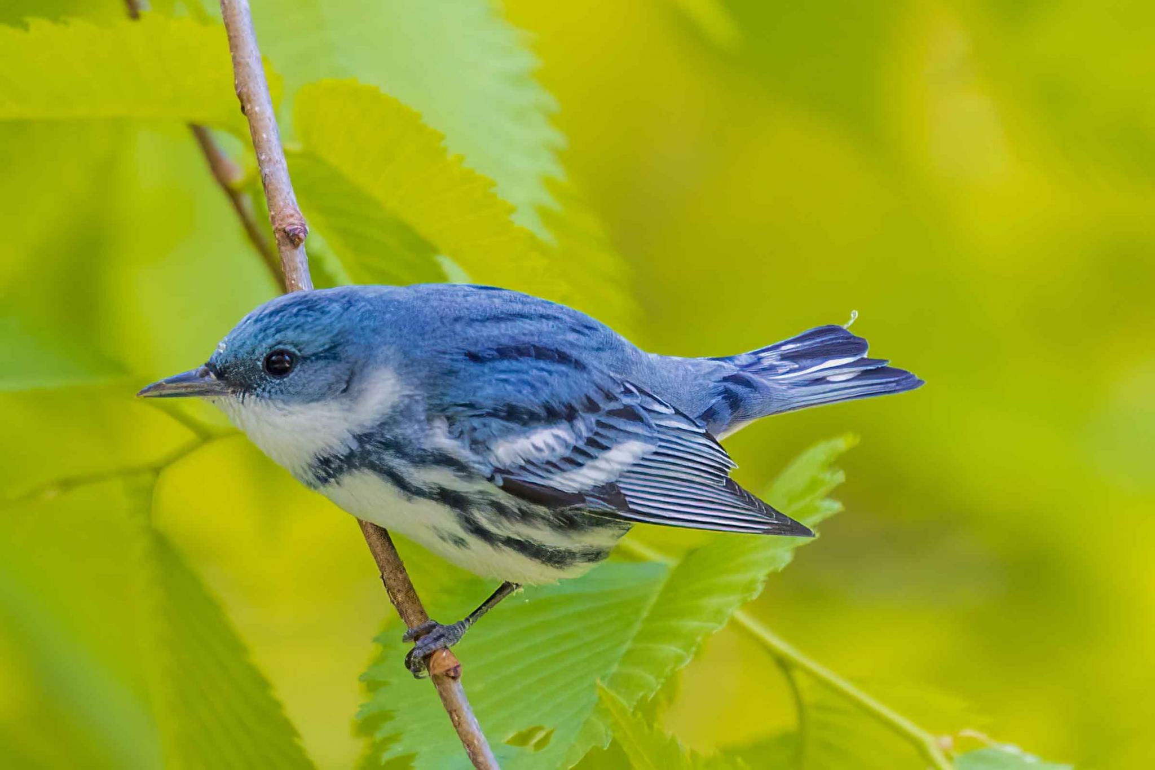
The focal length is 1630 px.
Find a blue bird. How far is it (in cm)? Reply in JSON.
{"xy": [508, 423], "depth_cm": 22.8}
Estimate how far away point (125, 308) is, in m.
0.244
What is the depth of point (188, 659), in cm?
21.3
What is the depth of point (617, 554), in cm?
24.7
